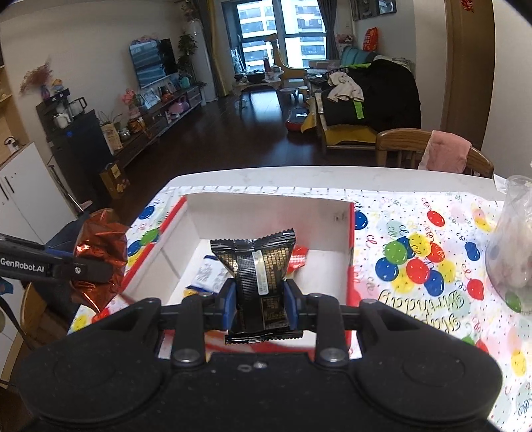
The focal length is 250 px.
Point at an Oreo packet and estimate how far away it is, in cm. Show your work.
Location: (257, 263)
Edges: (252, 239), (267, 340)
Apparent span = √((267 − 252)² + (340 − 239)²) = 102 px
Actual span ≈ 5.8 cm
Depth = focal length × actual span / apparent span = 250 × 5.8 / 102 = 14.2 cm
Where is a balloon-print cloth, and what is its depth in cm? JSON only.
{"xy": [420, 245], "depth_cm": 38.3}
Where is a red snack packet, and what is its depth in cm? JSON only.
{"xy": [102, 239], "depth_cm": 18.0}
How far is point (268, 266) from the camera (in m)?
0.136
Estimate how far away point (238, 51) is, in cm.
395.3
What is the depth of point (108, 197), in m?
2.111
